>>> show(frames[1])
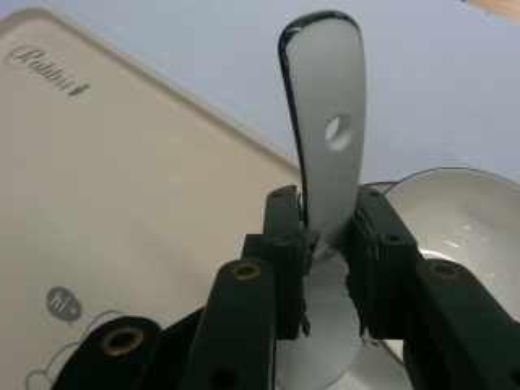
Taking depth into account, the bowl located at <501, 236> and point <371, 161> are 109 millimetres apart.
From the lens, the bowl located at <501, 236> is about 190 millimetres away.
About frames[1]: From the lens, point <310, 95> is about 72 millimetres away.
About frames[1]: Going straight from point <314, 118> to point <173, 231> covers 217 millimetres.
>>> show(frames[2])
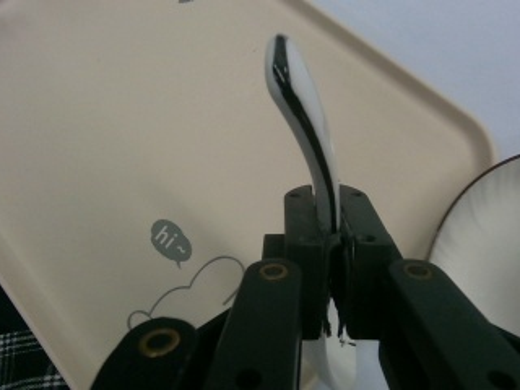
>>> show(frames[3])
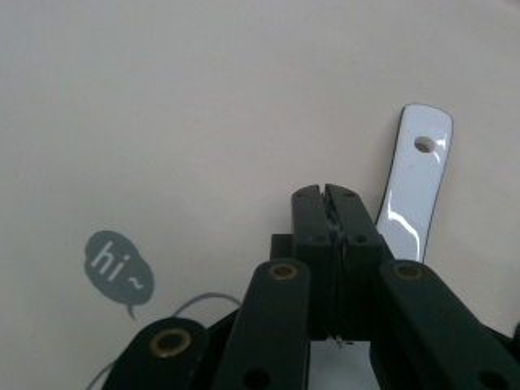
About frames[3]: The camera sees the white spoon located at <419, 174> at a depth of 116 millimetres.
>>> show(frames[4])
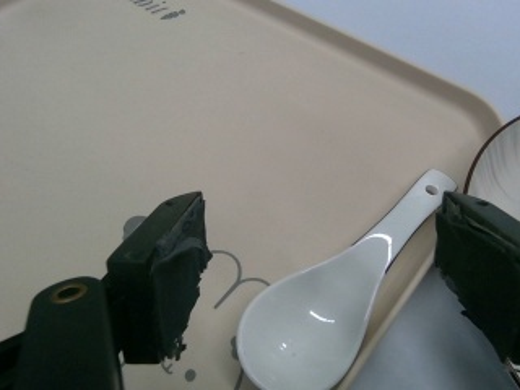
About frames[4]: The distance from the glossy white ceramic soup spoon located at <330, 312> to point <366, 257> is 29 millimetres.
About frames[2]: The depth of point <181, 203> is 228 millimetres.
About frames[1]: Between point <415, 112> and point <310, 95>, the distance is 247 millimetres.
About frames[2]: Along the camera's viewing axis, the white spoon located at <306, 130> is 76 millimetres out.
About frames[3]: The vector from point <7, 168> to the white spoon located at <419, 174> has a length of 160 millimetres.
